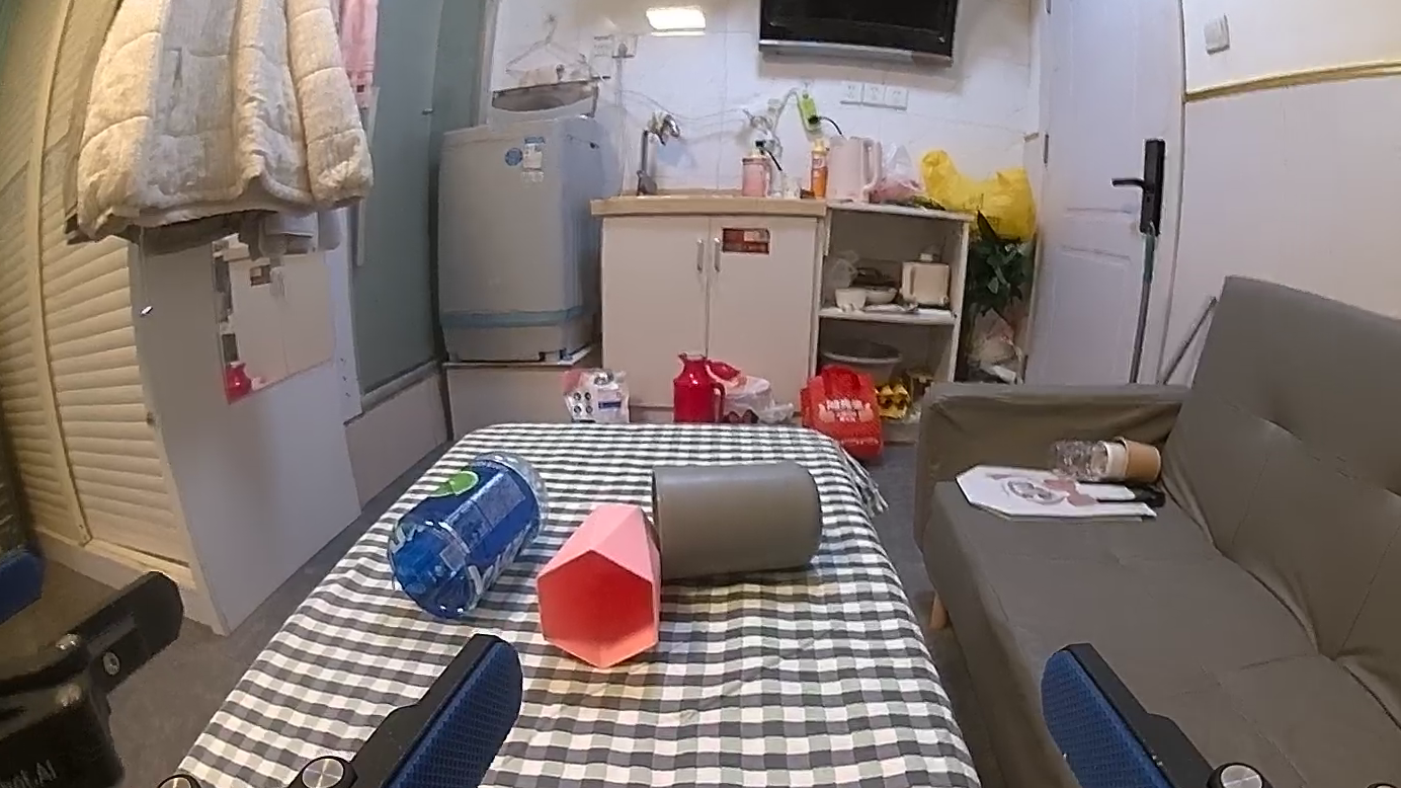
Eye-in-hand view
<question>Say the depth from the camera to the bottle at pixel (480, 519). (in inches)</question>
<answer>About 13.3 in from the camera.</answer>
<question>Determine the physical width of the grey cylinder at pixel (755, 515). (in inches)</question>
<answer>Maybe 2.6 in.</answer>
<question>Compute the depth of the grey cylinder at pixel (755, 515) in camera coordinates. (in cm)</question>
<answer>Somewhere near 37.3 cm.</answer>
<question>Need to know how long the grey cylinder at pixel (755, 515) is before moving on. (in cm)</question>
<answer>Around 10.0 cm long.</answer>
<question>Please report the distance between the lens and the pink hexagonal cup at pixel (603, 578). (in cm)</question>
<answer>I'd say 29.5 cm.</answer>
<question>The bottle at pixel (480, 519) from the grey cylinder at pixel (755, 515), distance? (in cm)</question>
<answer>approx 16.6 cm</answer>
